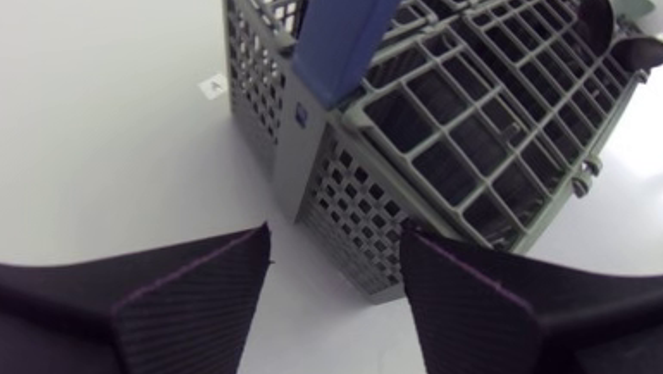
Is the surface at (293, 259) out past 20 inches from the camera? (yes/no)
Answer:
no
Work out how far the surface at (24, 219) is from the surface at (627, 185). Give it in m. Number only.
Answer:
0.457
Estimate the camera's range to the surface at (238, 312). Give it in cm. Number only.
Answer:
9.2
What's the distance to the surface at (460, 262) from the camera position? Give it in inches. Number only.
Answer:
2.9
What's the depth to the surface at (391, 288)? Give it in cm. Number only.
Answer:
17.0
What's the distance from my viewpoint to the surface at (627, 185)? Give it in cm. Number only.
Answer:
27.7
